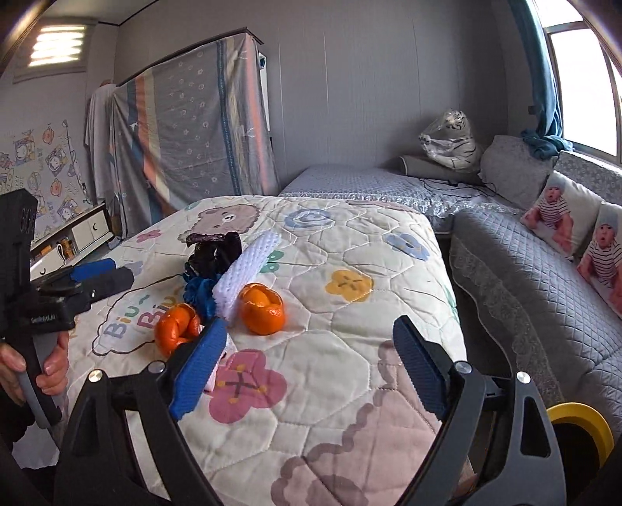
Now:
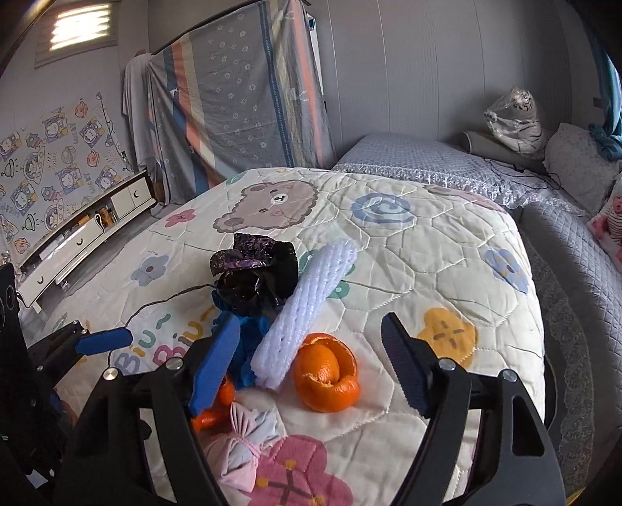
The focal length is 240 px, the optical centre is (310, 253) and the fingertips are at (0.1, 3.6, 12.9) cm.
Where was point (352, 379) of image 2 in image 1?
[278, 306]
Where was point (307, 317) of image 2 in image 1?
[247, 268]
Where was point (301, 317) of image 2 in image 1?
[243, 268]
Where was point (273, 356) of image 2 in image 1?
[226, 285]
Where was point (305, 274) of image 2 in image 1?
[246, 249]
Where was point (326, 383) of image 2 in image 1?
[260, 305]
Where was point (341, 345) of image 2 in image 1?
[271, 291]
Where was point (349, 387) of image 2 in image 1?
[277, 311]
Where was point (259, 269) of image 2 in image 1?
[217, 243]
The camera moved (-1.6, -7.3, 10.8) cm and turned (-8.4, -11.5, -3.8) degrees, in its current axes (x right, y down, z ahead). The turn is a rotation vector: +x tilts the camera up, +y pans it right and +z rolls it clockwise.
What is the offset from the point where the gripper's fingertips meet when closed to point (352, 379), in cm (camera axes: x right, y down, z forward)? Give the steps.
Match in image 1: (278, 306)
Lens distortion: too large to triangulate
Depth by eye ≈ 15.4 cm
Right of the camera ≈ 3.0 cm
Down from the camera ≈ 9.1 cm
Offset = (right, down, depth) − fingertips = (3.0, 9.1, 15.4) − (0.1, 3.6, 12.9) = (2.9, 5.5, 2.5) cm
Would closing now pinch that exact spot? no
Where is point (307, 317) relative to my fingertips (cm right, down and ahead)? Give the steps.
Match in image 1: (247, 268)
Lens distortion: small
With the camera's turn undone = (247, 268) rotated by (8.4, 11.5, 3.8) degrees = (297, 230)
Disparity in y = 230 − 317 = -87 px
Pixels from centre = 230 − 253 = -23 px
Depth = (focal length × move down − pixels from centre × move ahead) / disparity = (240 × (-7.3) − (-23) × 10.8) / (-87) = (-1752 − (-248.4)) / (-87) = -1503.6 / (-87) = 17.3 cm
Right of the camera = (x − centre x) × depth / focal length = (307 − 310) × 17.3 / 240 = -0.2 cm
Down from the camera = (y − centre y) × depth / focal length = (317 − 253) × 17.3 / 240 = 4.6 cm
Offset = (right, down, depth) − fingertips = (-0.2, 4.6, 17.3) − (0.1, 3.6, 12.9) = (-0.3, 1.0, 4.4) cm
Would closing now pinch that exact spot? no
